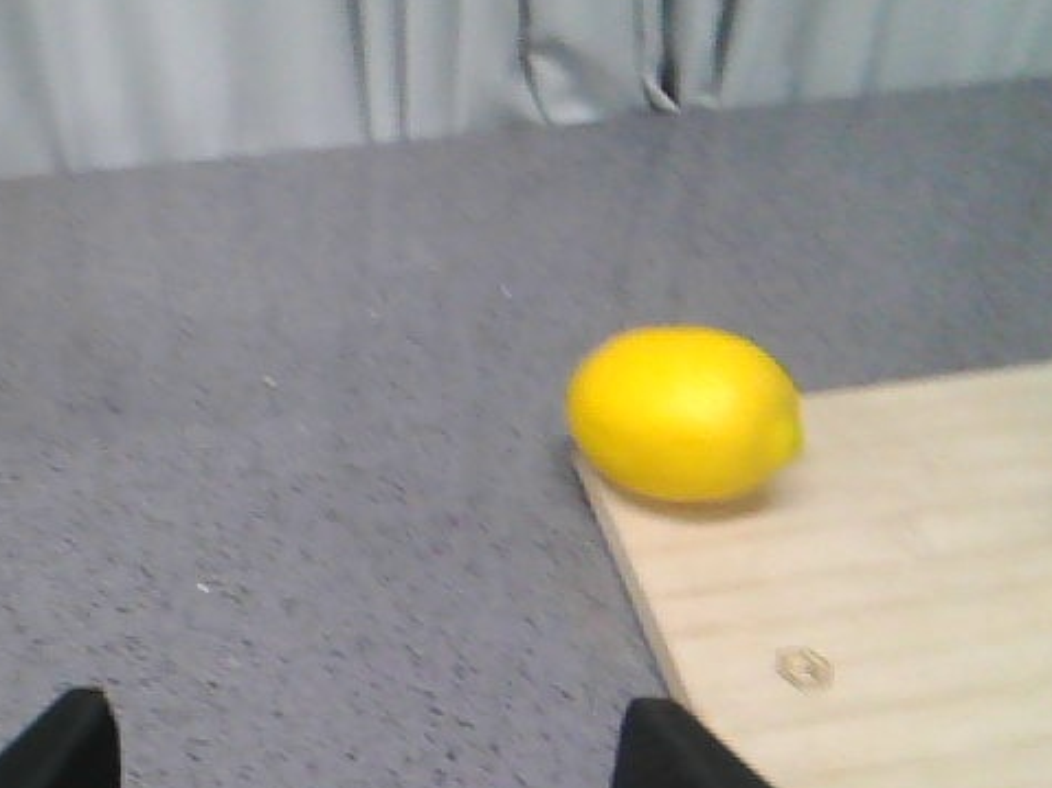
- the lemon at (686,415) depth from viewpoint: 379 mm
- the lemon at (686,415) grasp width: 82 mm
